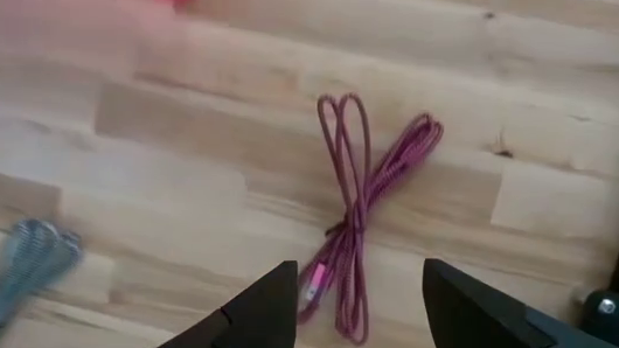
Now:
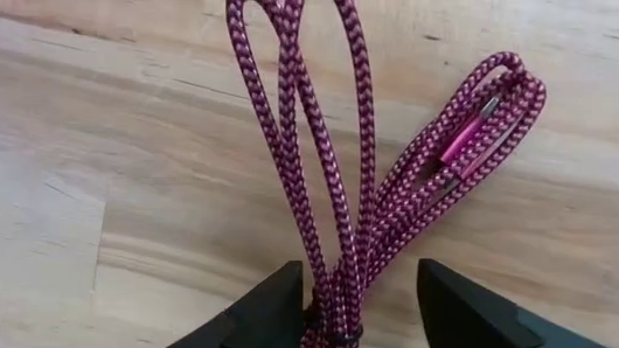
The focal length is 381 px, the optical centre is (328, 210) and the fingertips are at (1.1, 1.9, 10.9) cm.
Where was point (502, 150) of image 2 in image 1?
[425, 153]
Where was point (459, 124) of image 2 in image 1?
[406, 143]
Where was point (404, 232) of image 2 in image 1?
[384, 188]
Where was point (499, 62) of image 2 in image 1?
[423, 116]
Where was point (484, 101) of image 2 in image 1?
[416, 133]
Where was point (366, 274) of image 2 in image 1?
[367, 205]
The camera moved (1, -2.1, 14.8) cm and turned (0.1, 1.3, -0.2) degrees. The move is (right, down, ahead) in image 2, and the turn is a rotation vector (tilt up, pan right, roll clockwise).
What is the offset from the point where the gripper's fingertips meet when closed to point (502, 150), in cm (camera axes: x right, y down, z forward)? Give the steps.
In image 1: (425, 153)
Lens distortion: small
Corrected for the turn = (425, 153) rotated by (-0.1, -1.3, 0.2) degrees = (416, 154)
Parallax in x = 416 - 502 = -86 px
Pixels from centre = 416 - 328 = 88 px
Depth = (focal length × move right - pixels from centre × move ahead) / parallax = (381 × 1 - 88 × 14.8) / (-86) = (381 - 1302.4) / (-86) = -921.4 / (-86) = 10.7 cm
Right of the camera = (x - centre x) × depth / focal length = (502 - 328) × 10.7 / 381 = 4.9 cm
Down from the camera = (y - centre y) × depth / focal length = (150 - 210) × 10.7 / 381 = -1.7 cm
Offset = (right, down, depth) - fingertips = (4.9, -1.7, 10.7) - (1.1, 1.9, 10.9) = (3.8, -3.6, -0.2) cm
If I closed now, would that point be between the fingertips? no
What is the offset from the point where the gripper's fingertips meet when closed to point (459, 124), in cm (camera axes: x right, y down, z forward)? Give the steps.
In image 1: (406, 143)
Lens distortion: small
Corrected for the turn = (406, 143) rotated by (-0.1, -1.3, 0.2) degrees = (397, 144)
Parallax in x = 397 - 459 = -62 px
Pixels from centre = 397 - 328 = 69 px
Depth = (focal length × move right - pixels from centre × move ahead) / parallax = (381 × 1 - 69 × 14.8) / (-62) = (381 - 1021.2) / (-62) = -640.2 / (-62) = 10.3 cm
Right of the camera = (x - centre x) × depth / focal length = (459 - 328) × 10.3 / 381 = 3.5 cm
Down from the camera = (y - centre y) × depth / focal length = (124 - 210) × 10.3 / 381 = -2.3 cm
Offset = (right, down, depth) - fingertips = (3.5, -2.3, 10.3) - (1.1, 1.9, 10.9) = (2.4, -4.2, -0.6) cm
If I closed now, would that point be between the fingertips? no
